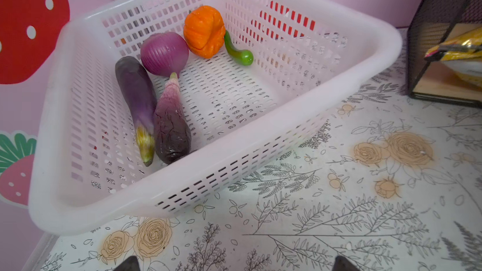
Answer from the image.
jaw tip to the white lattice plastic basket at column 254, row 110 distance: 0.203 metres
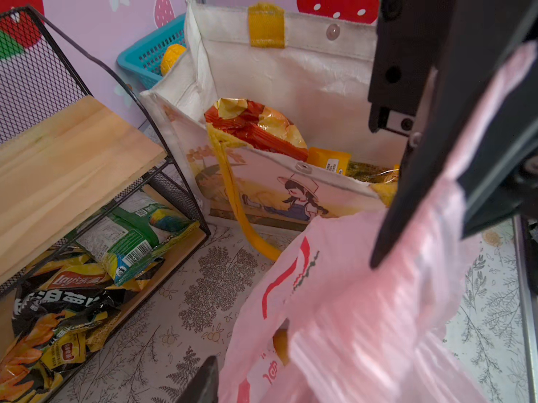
jaw tip to the bag handle at column 223, row 141 distance: 0.162 metres
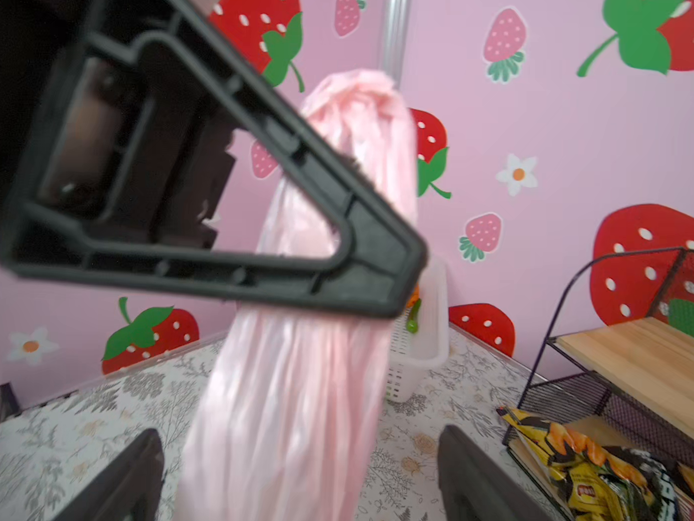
jaw tip to the white basket at column 408, row 364 distance: 0.352 metres
